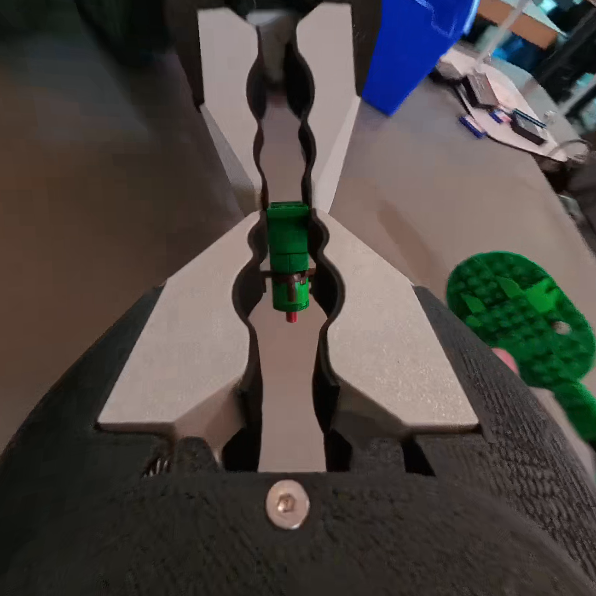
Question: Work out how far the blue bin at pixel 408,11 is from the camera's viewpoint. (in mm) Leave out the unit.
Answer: 285

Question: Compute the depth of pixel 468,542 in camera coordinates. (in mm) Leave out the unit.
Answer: 52

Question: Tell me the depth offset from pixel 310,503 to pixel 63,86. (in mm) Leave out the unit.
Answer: 169

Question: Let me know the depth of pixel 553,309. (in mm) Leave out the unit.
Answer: 226

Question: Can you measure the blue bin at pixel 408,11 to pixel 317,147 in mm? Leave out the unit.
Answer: 244

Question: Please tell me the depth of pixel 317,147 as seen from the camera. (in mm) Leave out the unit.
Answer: 147

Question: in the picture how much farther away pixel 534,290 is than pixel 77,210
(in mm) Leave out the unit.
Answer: 31

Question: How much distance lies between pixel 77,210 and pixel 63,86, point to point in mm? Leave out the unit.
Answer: 103

